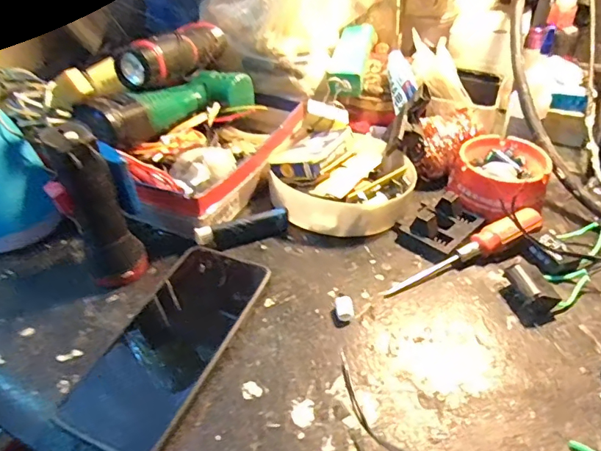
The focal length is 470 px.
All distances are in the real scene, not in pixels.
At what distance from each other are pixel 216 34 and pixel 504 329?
383 mm

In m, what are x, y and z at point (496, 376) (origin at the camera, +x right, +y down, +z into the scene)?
(0.128, 0.099, 0.305)

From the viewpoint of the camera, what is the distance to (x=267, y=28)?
47.5cm

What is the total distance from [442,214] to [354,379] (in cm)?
18.5

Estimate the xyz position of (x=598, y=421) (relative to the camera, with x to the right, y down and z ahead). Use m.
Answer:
(0.182, 0.119, 0.285)

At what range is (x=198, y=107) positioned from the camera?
0.453 metres

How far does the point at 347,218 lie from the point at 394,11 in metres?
0.329

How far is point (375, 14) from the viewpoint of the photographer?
0.586 meters

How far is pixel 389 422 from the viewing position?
0.284 metres

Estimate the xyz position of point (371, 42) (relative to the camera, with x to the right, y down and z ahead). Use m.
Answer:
(0.088, -0.228, 0.581)

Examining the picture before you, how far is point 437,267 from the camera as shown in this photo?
0.379 m

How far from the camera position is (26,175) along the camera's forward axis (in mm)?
383

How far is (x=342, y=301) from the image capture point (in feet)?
1.121

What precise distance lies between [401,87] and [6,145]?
1.202ft

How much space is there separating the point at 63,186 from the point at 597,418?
1.236 ft

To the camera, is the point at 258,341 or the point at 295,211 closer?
the point at 258,341

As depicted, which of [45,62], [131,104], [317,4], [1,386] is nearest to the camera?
[1,386]

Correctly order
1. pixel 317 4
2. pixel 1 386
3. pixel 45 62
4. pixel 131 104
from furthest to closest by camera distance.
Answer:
pixel 45 62, pixel 317 4, pixel 131 104, pixel 1 386

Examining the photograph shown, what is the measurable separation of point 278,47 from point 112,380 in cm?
34.9

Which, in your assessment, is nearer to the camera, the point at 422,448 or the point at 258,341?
the point at 422,448

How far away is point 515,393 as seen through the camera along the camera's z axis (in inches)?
11.67

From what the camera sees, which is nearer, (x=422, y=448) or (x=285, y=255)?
(x=422, y=448)

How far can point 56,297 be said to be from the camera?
369 mm
